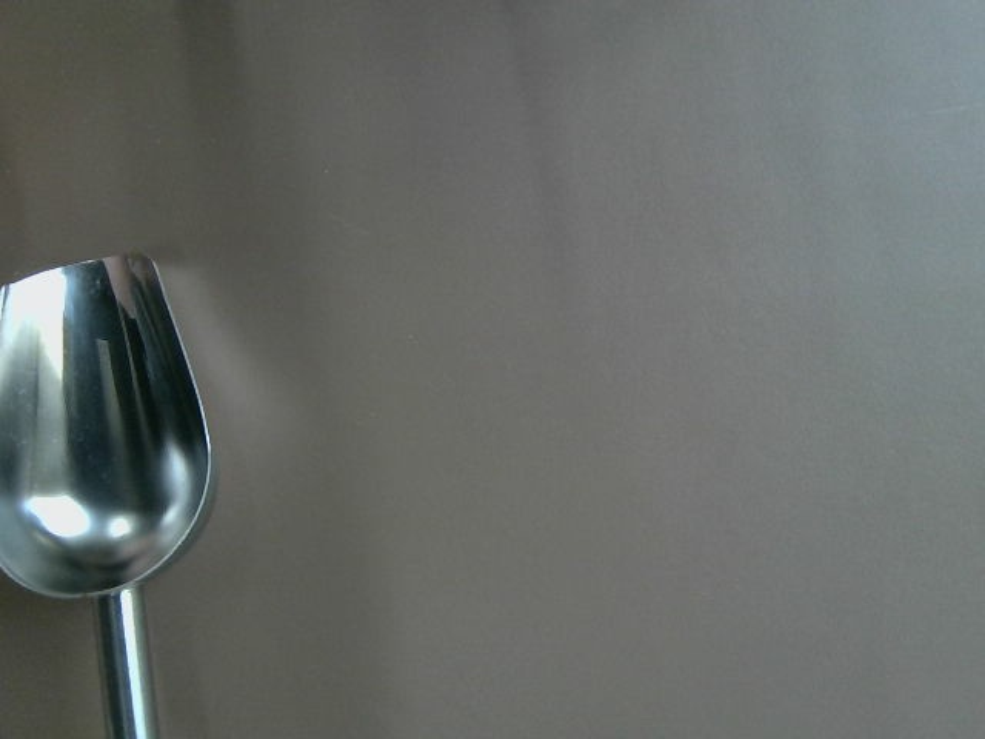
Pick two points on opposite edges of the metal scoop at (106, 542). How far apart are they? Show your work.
Real size ≈ 18.6 cm
Endpoints: (106, 259), (106, 705)
Apparent size = 705 − 259 = 446 px
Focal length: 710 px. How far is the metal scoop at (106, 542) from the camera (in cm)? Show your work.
Depth = focal length × real size ÷ apparent size = 710 × 18.6 ÷ 446 = 29.6 cm
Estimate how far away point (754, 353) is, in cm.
33.0
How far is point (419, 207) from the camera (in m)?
0.329
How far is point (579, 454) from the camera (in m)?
0.328
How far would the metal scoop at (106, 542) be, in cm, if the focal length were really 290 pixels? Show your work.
Depth = focal length × real size ÷ apparent size = 290 × 18.6 ÷ 446 = 12.1 cm
